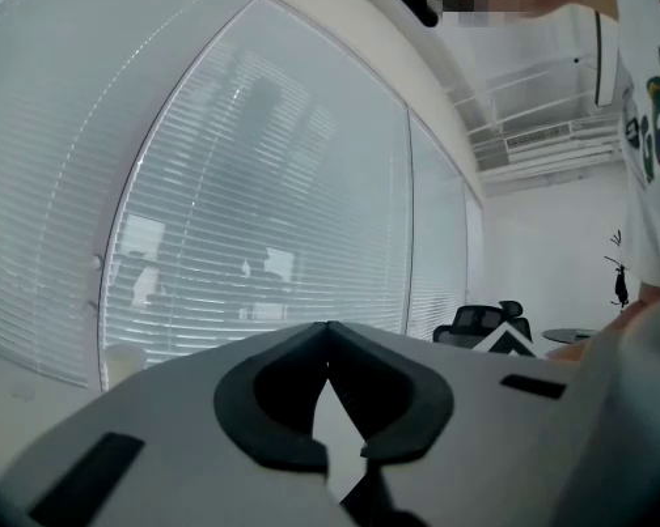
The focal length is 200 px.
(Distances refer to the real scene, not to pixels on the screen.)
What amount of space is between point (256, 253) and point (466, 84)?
2859mm

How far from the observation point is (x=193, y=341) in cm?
39.8

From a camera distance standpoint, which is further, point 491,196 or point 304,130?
point 491,196

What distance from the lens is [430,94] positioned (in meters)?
1.332

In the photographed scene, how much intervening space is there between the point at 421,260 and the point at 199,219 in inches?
39.68

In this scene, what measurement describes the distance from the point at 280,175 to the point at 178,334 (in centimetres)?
48.5

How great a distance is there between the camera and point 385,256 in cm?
83.4

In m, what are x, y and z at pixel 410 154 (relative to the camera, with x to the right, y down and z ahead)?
(0.476, -0.623, 0.992)

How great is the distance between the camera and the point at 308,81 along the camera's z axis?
555mm

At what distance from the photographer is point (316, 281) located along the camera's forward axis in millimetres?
614

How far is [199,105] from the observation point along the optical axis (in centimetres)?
35.5

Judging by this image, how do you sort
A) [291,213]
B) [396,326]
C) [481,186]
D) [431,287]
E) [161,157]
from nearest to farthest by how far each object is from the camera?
[161,157] < [291,213] < [396,326] < [431,287] < [481,186]

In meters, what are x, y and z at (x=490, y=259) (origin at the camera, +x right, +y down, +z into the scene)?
(2.315, 0.011, 2.417)

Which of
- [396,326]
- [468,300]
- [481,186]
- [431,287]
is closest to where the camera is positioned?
[396,326]

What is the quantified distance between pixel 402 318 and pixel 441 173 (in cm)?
113.8

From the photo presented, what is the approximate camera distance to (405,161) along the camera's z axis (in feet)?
3.135

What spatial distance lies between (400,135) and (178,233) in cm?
114.4

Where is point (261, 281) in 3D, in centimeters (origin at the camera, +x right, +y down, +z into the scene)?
(-17.9, 5.1, 50.5)

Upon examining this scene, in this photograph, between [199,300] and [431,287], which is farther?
[431,287]

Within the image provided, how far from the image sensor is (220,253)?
1.432 ft

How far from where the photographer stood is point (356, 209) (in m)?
0.719

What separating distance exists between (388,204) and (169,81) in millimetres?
903

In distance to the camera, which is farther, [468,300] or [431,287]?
[468,300]
